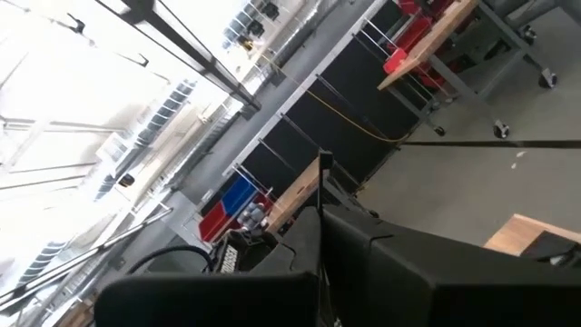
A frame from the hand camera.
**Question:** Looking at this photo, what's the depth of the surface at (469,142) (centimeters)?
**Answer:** 280.3

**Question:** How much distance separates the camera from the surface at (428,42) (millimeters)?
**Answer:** 2559

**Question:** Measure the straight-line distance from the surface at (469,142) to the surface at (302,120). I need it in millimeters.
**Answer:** 2334

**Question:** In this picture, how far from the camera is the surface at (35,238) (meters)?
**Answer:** 3.520

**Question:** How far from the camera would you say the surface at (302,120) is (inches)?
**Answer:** 176.8

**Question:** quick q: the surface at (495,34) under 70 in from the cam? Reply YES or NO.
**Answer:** NO

